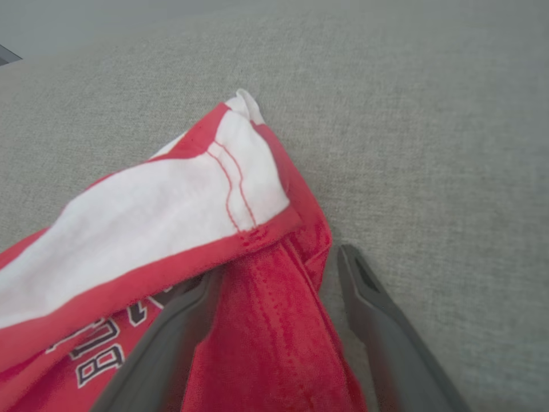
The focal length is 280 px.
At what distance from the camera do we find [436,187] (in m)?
0.087

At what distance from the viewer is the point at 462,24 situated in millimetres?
106

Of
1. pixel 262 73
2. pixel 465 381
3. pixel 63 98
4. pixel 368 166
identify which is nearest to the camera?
pixel 465 381

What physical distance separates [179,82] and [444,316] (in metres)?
0.158

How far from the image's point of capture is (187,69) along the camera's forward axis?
0.509ft

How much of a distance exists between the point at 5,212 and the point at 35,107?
7.9 centimetres

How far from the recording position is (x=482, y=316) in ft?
0.235

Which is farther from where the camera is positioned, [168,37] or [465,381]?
[168,37]

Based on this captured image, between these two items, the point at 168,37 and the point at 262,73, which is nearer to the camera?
the point at 262,73

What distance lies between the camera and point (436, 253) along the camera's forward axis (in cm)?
8.1

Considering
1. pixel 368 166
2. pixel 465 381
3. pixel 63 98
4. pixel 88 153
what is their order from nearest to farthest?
pixel 465 381
pixel 368 166
pixel 88 153
pixel 63 98

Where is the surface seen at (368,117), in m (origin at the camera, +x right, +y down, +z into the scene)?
(0.034, -0.032, 0.104)

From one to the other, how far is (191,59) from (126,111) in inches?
1.84

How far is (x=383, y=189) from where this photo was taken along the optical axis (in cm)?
9.3

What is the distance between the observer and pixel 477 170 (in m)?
0.084

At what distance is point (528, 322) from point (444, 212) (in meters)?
0.036

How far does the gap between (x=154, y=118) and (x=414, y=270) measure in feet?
0.463

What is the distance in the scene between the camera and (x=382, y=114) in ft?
0.336

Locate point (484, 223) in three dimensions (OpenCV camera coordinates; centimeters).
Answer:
(6.0, 0.5, 7.9)

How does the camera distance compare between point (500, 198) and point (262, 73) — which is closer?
point (500, 198)

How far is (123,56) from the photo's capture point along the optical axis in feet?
0.601

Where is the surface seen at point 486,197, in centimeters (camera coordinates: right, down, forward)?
(6.2, -0.3, 8.1)

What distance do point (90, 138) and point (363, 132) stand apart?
0.500 feet
